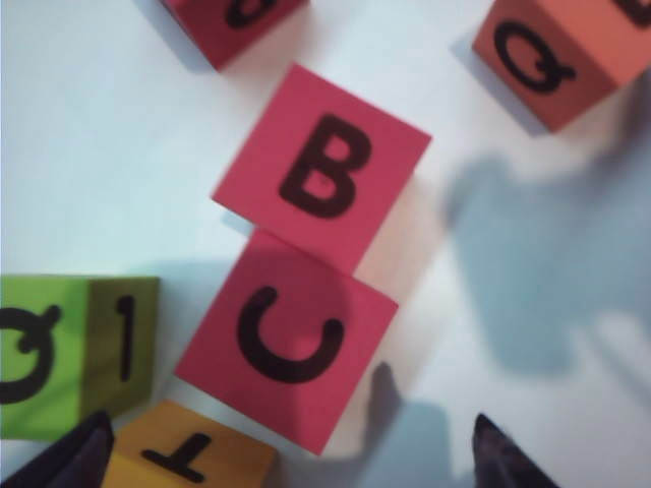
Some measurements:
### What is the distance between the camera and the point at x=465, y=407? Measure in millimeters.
185 mm.

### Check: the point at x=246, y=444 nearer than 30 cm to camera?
Yep.

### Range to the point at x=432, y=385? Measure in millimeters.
186 mm.

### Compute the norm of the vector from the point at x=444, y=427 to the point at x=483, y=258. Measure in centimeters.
6.9 cm.

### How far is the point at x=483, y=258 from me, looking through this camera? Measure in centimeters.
18.8 cm.

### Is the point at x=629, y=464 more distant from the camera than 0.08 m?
Yep.

